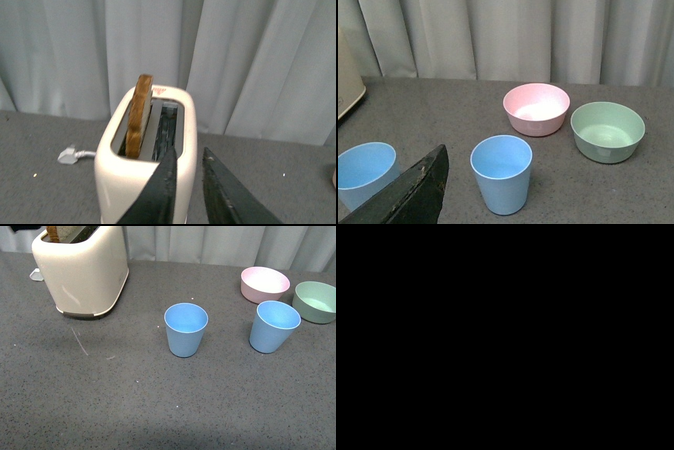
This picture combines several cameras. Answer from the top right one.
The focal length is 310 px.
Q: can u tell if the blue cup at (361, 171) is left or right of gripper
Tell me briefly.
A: For the blue cup at (361, 171), it's left.
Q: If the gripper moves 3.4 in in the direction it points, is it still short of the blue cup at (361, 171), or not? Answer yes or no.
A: yes
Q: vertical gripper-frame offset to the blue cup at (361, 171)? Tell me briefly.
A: Approximately 8.9 in down.
